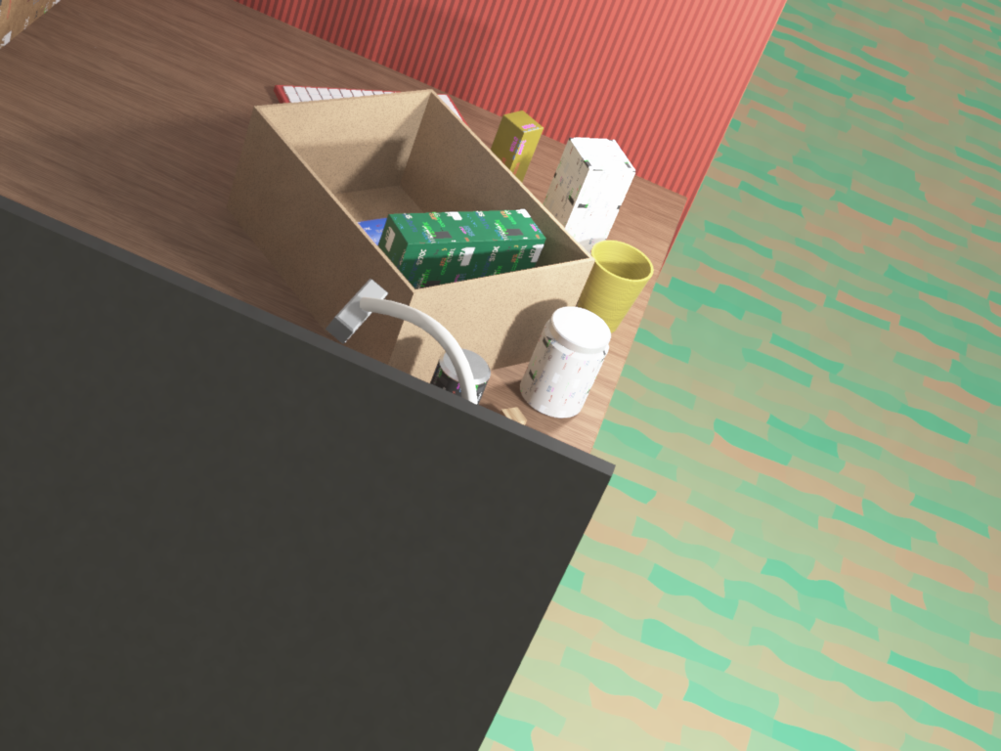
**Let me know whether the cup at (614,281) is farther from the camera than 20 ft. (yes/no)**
no

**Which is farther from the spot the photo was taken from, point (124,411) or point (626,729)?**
point (626,729)

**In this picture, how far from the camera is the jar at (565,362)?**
around 7.6 ft

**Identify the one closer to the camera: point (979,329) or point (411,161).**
point (411,161)

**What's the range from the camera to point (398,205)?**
around 8.6 ft

